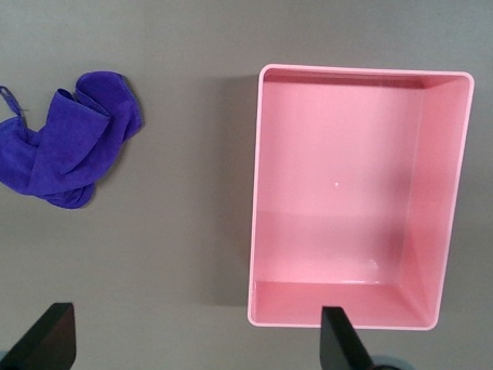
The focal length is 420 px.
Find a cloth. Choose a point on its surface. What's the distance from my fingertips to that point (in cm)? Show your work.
Where the fingertips would meet: at (202, 314), depth ≈ 16.4 cm
Cloth: at (55, 164), depth ≈ 54.4 cm
Forward = object depth - fingertip depth = 54.4 - 16.4 = 38.0 cm
Right of the fingertips ≈ -21.6 cm
Down from the fingertips ≈ -5.6 cm
Distance = sqrt(forward^2 + right^2 + down^2) = sqrt(38.0^2 + (-21.6)^2 + (-5.6)^2) = 44.1 cm
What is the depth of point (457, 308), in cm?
63.1
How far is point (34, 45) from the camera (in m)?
0.550
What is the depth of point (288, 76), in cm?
54.9
